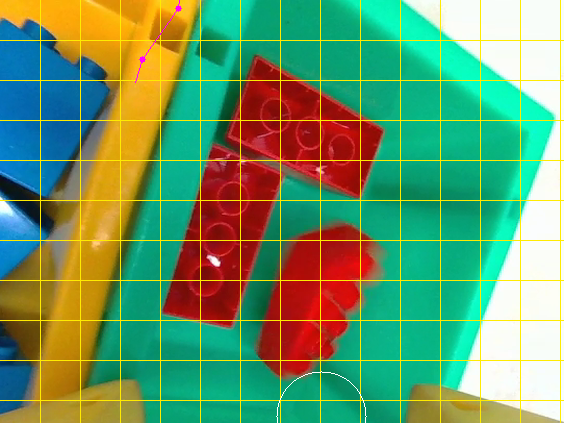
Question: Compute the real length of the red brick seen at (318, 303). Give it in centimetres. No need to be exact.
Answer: 7cm or so.

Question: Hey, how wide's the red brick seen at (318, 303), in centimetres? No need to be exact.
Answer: I'd put it at 3cm.

